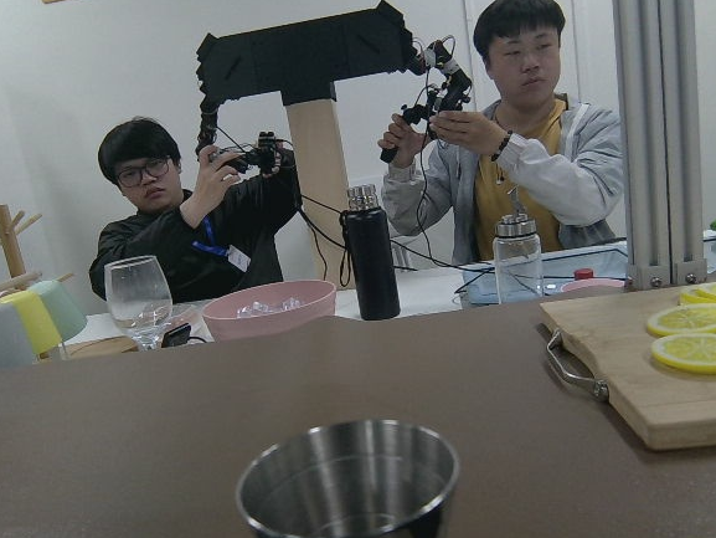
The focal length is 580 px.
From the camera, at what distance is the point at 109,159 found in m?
1.46

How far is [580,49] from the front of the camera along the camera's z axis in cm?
233.3

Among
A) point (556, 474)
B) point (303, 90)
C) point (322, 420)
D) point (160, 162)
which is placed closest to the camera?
point (556, 474)

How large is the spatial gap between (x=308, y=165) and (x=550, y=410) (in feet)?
2.94

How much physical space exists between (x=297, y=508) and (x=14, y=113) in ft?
9.29

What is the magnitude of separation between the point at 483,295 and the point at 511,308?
1.135ft

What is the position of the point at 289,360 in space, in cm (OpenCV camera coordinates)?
(-6.4, 8.6, 53.8)

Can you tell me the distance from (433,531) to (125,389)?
19.02 inches

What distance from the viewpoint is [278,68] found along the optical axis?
115.1 cm

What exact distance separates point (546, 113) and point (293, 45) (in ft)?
2.14

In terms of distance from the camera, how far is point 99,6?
7.716 ft

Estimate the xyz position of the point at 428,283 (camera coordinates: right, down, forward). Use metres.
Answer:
(0.143, 0.030, 1.172)

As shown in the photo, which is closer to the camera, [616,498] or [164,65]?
[616,498]

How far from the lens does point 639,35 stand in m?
0.52

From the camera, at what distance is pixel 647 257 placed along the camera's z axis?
561 millimetres

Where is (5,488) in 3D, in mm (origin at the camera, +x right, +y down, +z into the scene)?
(-235, 147, 379)

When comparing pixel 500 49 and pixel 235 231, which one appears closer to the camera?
pixel 500 49

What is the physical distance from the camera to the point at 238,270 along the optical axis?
1457 millimetres

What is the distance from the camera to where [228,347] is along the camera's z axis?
611 mm

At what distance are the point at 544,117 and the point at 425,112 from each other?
1.109 feet

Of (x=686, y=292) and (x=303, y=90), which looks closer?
(x=686, y=292)

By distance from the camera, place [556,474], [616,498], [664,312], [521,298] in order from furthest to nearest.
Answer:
[521,298] > [664,312] > [556,474] > [616,498]

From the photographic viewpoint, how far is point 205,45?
1.16 m
